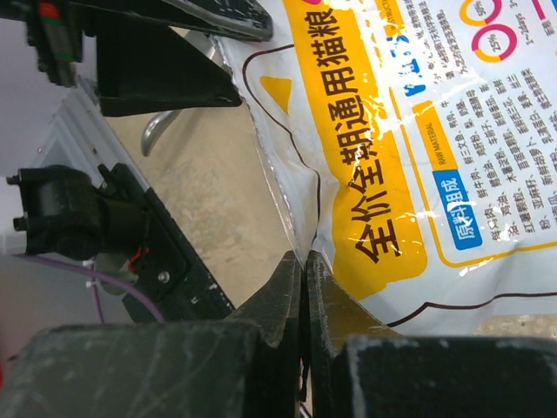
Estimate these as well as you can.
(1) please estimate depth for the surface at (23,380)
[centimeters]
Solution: approximately 3.2 centimeters
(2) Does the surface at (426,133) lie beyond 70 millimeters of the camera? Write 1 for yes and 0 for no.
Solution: 1
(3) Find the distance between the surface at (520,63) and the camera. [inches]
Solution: approximately 6.3 inches
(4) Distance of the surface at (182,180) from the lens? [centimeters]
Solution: approximately 48.9 centimeters
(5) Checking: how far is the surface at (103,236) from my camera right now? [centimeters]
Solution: approximately 42.6 centimeters
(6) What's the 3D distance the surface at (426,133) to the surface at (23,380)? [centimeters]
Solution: approximately 16.4 centimeters
